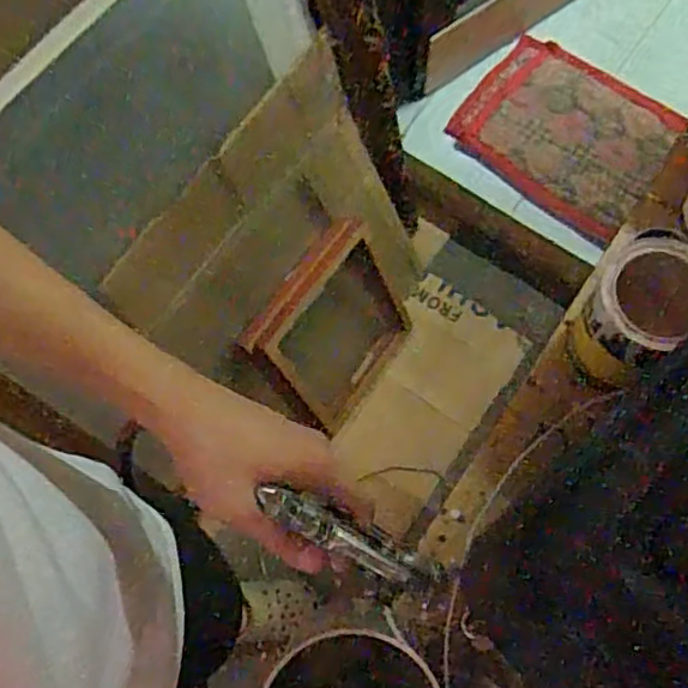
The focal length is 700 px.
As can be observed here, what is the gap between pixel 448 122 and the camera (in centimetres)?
159.2

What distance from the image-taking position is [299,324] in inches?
49.09

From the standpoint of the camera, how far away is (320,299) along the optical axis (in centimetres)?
126.3

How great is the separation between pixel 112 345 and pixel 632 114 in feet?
4.670

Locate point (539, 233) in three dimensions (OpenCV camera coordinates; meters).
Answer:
(0.407, -0.228, 1.460)

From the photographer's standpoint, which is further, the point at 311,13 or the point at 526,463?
the point at 311,13

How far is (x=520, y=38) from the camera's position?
5.269 feet

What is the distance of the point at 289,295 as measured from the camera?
1223 millimetres

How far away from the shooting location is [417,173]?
148.7cm

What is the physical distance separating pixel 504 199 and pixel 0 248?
1.242 metres

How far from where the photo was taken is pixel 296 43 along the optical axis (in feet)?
3.518

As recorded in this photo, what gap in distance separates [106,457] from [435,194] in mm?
1217

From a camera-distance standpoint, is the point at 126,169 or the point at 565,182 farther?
the point at 565,182

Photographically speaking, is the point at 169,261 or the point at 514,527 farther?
the point at 169,261

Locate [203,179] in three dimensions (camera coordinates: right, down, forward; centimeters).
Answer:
(-19.7, -23.1, 103.6)

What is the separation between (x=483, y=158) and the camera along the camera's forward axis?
151.3 cm

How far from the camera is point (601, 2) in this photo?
1.803 meters

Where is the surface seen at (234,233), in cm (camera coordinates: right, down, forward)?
(-16.6, -16.8, 111.1)

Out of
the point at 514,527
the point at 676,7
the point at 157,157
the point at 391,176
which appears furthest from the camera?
the point at 676,7

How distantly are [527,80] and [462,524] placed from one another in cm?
118.9

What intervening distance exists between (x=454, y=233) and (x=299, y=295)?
435 mm

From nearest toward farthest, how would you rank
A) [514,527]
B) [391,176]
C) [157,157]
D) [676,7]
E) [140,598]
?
[140,598], [514,527], [157,157], [391,176], [676,7]

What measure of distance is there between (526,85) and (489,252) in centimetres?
37.3
